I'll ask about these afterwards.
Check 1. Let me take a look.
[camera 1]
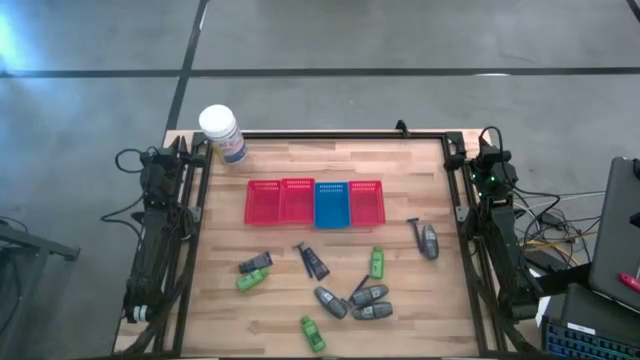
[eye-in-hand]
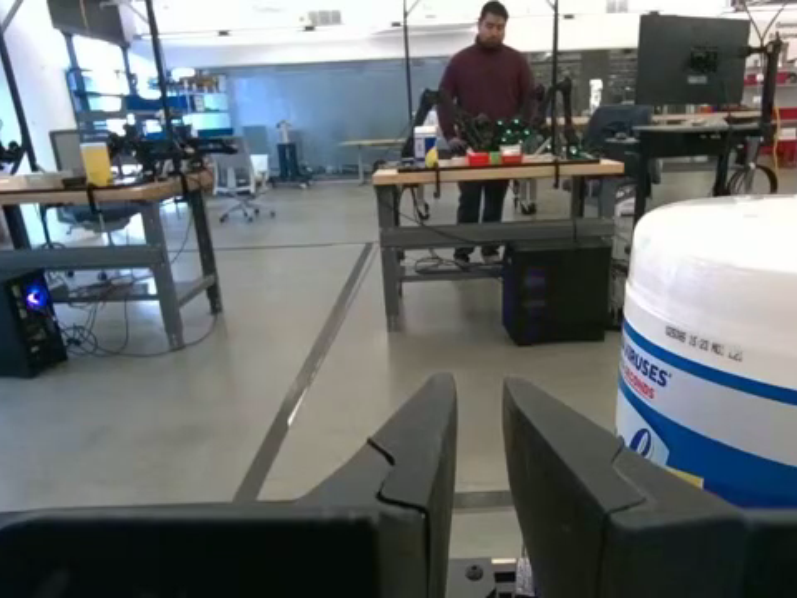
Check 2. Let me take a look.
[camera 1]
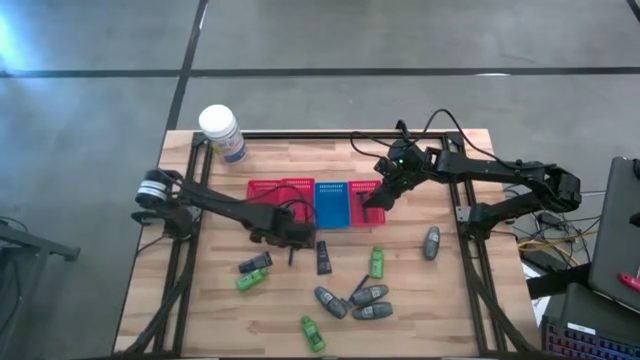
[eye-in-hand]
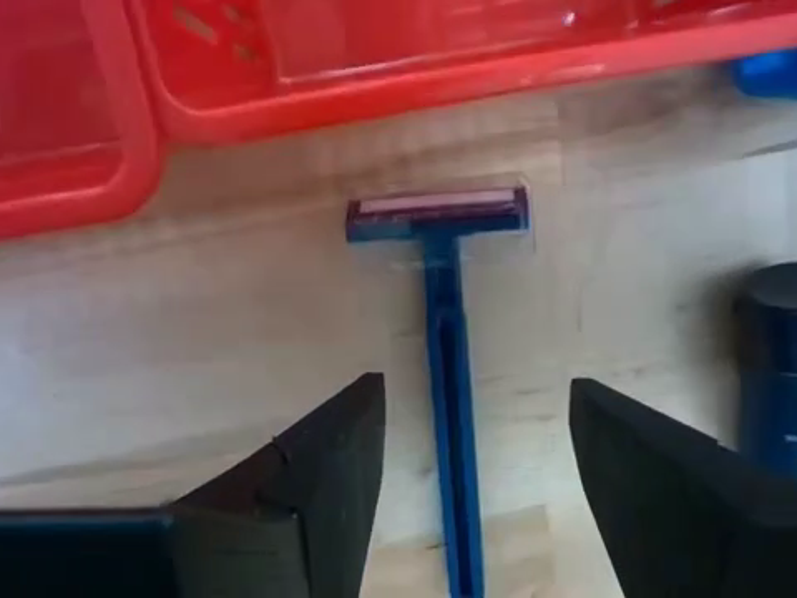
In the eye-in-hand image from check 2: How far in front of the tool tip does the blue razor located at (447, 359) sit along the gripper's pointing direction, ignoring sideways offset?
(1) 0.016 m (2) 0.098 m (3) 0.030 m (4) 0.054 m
(3) 0.030 m
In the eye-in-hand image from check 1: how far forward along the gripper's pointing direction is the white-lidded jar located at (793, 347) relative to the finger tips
0.014 m
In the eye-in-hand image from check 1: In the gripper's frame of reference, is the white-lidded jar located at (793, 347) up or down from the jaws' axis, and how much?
0.005 m up
